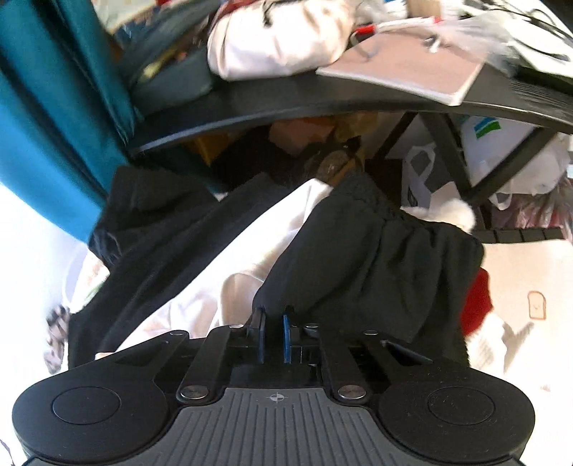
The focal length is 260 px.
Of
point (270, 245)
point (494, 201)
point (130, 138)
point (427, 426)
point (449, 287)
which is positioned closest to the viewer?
point (427, 426)

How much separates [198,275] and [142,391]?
0.749ft

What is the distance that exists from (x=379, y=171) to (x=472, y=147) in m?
0.343

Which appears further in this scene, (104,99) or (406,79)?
(104,99)

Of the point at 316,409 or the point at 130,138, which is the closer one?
the point at 316,409

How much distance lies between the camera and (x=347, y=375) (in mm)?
59

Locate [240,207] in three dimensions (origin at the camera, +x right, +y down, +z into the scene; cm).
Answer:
(-4.2, -4.3, 32.5)

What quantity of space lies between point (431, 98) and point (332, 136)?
49.3 cm

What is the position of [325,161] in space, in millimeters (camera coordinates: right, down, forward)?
(123, -197, 618)

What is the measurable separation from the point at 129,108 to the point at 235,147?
0.354m

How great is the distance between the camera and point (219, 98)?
348 millimetres

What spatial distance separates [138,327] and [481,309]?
0.378 metres

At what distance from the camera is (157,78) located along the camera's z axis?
1.126ft

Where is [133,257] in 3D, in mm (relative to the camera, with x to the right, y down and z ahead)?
(-177, 19, 300)

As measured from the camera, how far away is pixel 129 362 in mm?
65

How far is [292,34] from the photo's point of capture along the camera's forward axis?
0.239 m

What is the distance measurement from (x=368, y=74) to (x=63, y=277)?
207.4cm

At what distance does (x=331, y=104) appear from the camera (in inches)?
10.33

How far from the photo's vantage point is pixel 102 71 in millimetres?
277

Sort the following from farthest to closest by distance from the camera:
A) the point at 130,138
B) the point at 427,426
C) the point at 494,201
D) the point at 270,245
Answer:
the point at 494,201 → the point at 130,138 → the point at 270,245 → the point at 427,426

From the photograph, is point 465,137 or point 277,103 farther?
point 465,137

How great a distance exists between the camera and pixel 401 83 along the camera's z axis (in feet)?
0.736

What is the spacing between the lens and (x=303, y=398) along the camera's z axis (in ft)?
0.173
